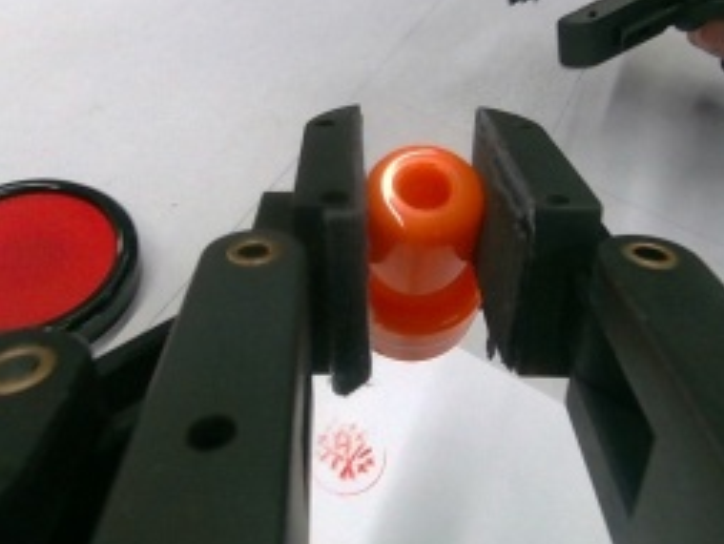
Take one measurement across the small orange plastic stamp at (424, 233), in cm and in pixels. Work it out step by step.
Actual size ≈ 3.7 cm
Edges: (424, 147), (424, 356)
Size in pixels = 356 − 147 = 209 px
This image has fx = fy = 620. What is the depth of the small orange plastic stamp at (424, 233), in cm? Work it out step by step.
Depth = focal length × actual size ÷ size in pixels = 620 × 3.7 ÷ 209 = 11.0 cm
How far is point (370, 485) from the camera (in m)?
0.179
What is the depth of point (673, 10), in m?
0.220
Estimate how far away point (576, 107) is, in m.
0.317
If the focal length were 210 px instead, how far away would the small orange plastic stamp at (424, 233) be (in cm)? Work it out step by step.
Depth = focal length × actual size ÷ size in pixels = 210 × 3.7 ÷ 209 = 3.7 cm
